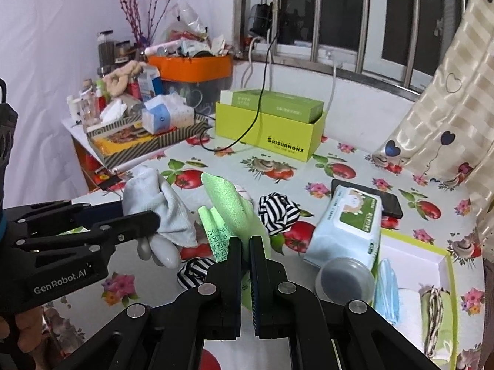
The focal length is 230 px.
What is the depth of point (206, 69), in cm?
63.0
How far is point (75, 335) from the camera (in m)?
0.177
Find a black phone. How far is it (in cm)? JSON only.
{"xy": [391, 207], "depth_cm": 39.0}
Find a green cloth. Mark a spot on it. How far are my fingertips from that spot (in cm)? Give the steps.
Where the fingertips would meet: pixel (243, 247), depth ≈ 12.9 cm
Green cloth: pixel (233, 217), depth ≈ 12.4 cm
Ahead = object depth - fingertip depth = 12.4 - 12.9 = -0.5 cm
Right of the fingertips ≈ -0.6 cm
Down from the fingertips ≈ -1.8 cm
Total distance = sqrt(ahead^2 + right^2 + down^2) = sqrt((-0.5)^2 + (-0.6)^2 + (-1.8)^2) = 2.0 cm
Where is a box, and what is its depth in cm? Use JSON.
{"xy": [280, 135], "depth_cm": 53.0}
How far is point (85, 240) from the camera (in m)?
0.109
